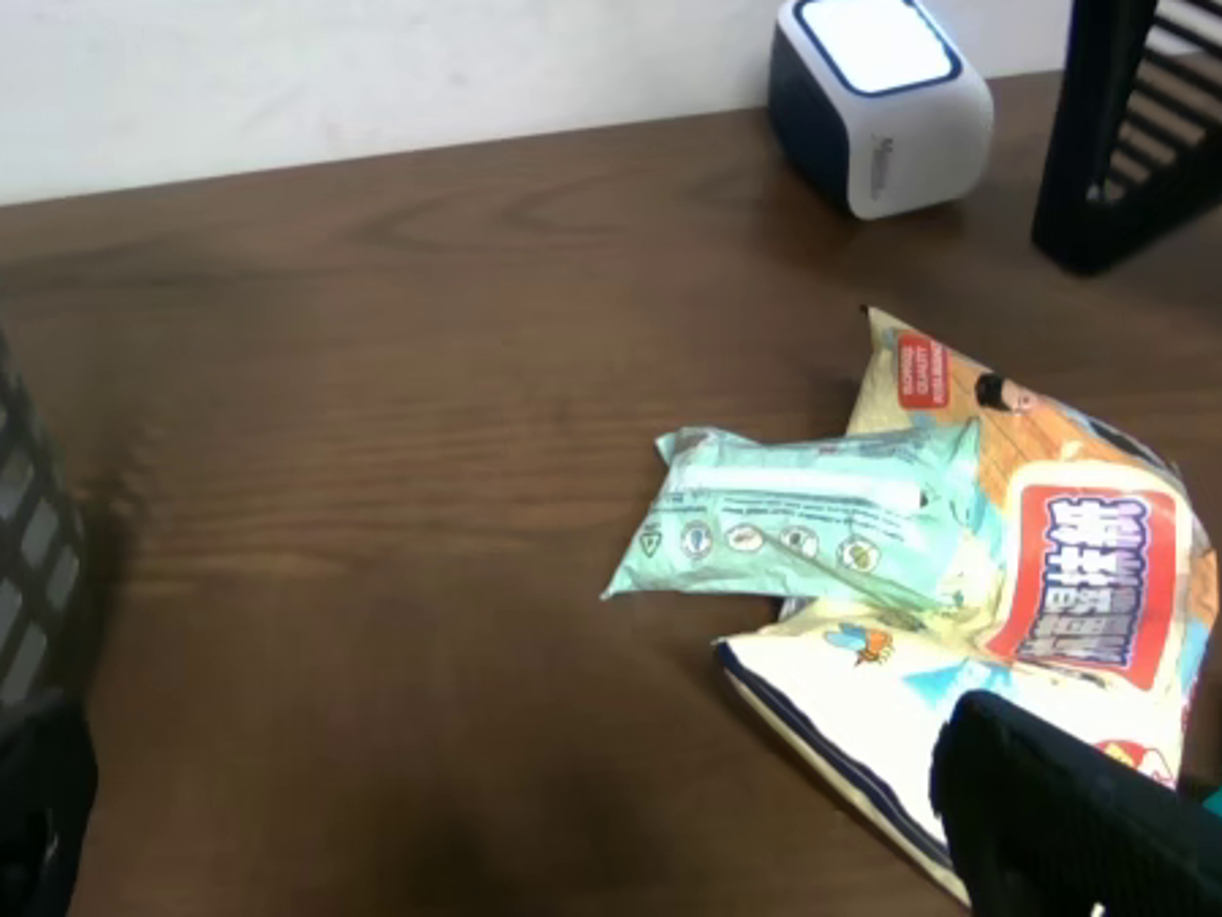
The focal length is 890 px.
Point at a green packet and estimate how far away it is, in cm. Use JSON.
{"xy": [836, 518], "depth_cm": 28.3}
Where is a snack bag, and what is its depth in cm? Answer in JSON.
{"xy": [1073, 632], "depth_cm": 25.7}
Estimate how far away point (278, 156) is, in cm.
59.6
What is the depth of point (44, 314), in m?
0.496
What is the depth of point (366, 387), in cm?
42.7
